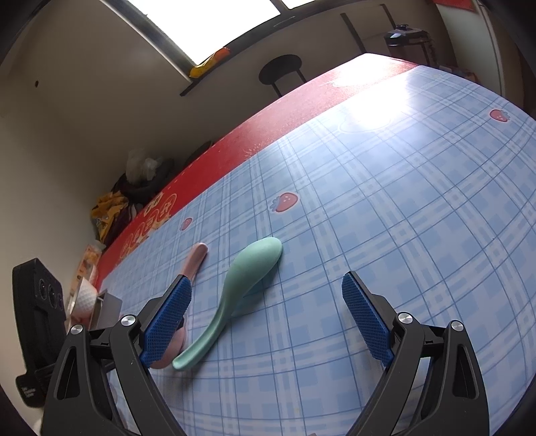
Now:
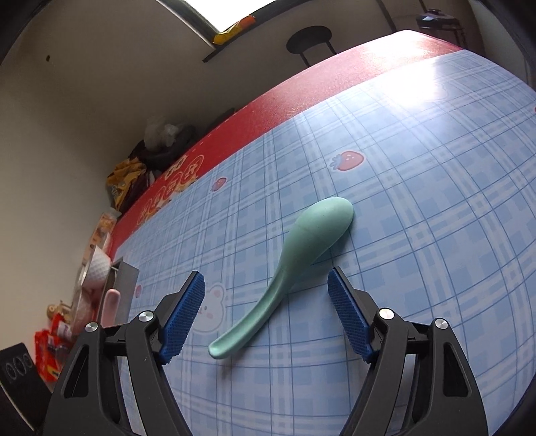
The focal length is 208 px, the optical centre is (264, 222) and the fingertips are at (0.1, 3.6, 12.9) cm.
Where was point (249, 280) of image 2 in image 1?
[203, 308]
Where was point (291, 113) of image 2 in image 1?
[248, 155]
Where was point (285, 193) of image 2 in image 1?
[234, 233]
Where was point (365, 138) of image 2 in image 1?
[303, 178]
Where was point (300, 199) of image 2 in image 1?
[244, 239]
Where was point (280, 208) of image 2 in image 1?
[229, 247]
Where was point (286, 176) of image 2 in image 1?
[236, 218]
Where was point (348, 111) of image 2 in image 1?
[294, 152]
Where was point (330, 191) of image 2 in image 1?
[267, 231]
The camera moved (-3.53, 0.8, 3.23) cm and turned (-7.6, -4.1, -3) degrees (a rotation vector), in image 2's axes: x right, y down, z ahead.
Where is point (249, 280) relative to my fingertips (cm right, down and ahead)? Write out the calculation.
In image 1: (203, 308)
Lens distortion: too large to triangulate
Depth ≈ 16.1 cm
Right of the camera = (x - centre x) * depth / focal length = (249 - 264) * 16.1 / 208 = -1.2 cm
Down from the camera = (y - centre y) * depth / focal length = (280 - 222) * 16.1 / 208 = 4.5 cm
Offset = (right, down, depth) - fingertips = (-1.2, 4.5, 16.1) - (0.1, 3.6, 12.9) = (-1.3, 0.9, 3.2) cm
Is that point where the fingertips would close? no
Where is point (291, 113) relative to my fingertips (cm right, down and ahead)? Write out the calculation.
In image 1: (248, 155)
Lens distortion: too large to triangulate
Depth ≈ 26.8 cm
Right of the camera ≈ 3.9 cm
Down from the camera ≈ -15.7 cm
Offset = (right, down, depth) - fingertips = (3.9, -15.7, 26.8) - (0.1, 3.6, 12.9) = (3.8, -19.3, 13.9) cm
Is that point where the fingertips would close? no
